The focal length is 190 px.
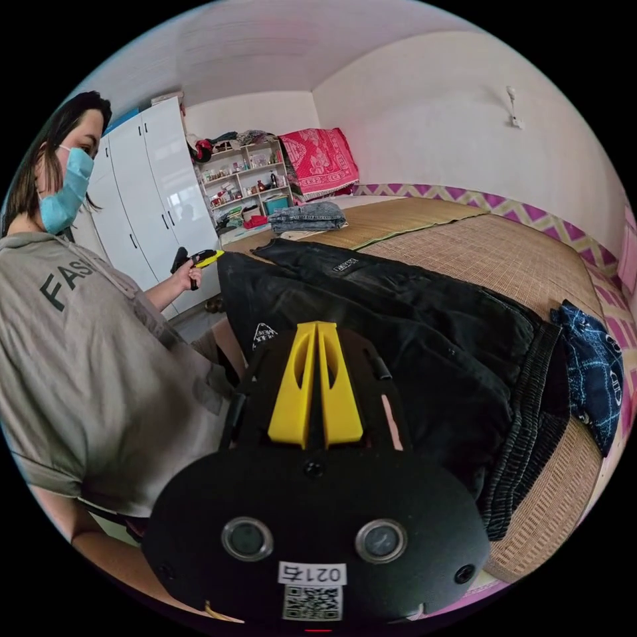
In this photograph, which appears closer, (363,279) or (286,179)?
(363,279)

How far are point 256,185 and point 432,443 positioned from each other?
15.585 ft

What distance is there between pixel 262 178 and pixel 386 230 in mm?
3846

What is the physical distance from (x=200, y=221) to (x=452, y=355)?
385.1 centimetres

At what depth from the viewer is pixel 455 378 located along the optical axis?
11.58 inches

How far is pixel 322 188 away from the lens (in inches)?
135.40

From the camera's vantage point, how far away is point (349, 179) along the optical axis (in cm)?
344.1

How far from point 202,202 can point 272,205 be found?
159.9cm

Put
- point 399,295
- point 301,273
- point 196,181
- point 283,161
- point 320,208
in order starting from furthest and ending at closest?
point 283,161
point 196,181
point 320,208
point 301,273
point 399,295

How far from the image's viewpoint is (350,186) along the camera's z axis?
12.122ft

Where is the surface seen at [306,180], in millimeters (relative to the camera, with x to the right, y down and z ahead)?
(-250, -2854, 3297)

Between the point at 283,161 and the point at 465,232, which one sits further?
the point at 283,161

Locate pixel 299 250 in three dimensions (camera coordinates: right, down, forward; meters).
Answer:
(-0.107, -0.390, 1.043)

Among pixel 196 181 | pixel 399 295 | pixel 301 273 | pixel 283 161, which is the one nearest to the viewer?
pixel 399 295

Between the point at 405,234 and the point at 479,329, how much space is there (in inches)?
34.30

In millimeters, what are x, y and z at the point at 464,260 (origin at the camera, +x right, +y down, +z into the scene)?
(688, -282, 706)

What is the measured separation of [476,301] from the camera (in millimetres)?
467

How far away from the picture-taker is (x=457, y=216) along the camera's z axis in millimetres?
1371

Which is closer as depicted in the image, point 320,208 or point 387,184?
point 320,208

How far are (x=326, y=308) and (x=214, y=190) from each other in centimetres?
448.8

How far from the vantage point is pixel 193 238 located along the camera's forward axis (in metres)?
2.795

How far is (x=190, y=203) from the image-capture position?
2.497 m

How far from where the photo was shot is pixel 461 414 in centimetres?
24.9
